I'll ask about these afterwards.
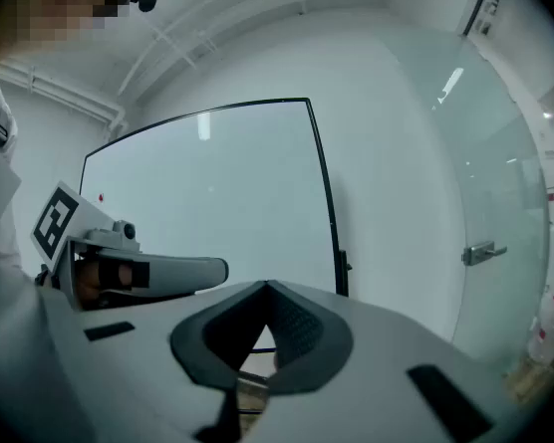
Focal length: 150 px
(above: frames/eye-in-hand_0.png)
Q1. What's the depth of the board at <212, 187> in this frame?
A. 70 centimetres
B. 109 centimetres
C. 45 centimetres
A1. C.

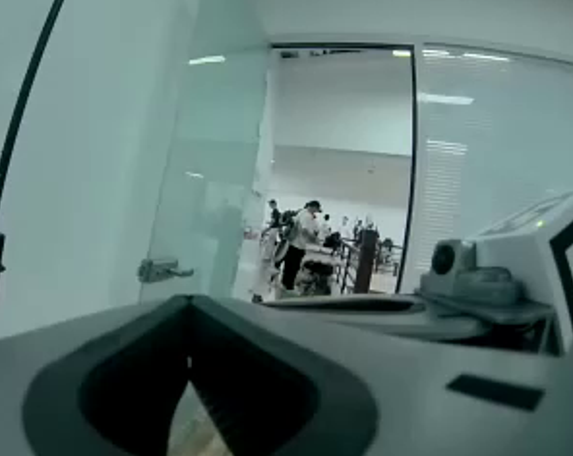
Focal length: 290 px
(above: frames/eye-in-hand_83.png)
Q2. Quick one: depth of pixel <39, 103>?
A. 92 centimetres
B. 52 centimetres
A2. B.

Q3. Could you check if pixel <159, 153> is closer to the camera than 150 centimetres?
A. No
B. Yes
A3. B.

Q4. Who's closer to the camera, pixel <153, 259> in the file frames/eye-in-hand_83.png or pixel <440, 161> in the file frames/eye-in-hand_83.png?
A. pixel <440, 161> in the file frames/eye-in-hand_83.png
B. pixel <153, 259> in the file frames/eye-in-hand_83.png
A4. B.

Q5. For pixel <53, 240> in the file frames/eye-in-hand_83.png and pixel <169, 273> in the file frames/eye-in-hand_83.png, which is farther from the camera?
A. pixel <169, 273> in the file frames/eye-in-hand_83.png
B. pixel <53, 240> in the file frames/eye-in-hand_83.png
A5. A.

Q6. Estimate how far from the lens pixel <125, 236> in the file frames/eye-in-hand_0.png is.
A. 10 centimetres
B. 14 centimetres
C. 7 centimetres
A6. B.

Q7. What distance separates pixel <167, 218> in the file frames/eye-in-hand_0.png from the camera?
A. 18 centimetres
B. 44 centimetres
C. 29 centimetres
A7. B.

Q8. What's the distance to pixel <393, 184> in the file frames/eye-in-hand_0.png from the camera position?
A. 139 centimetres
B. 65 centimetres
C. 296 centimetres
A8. B.

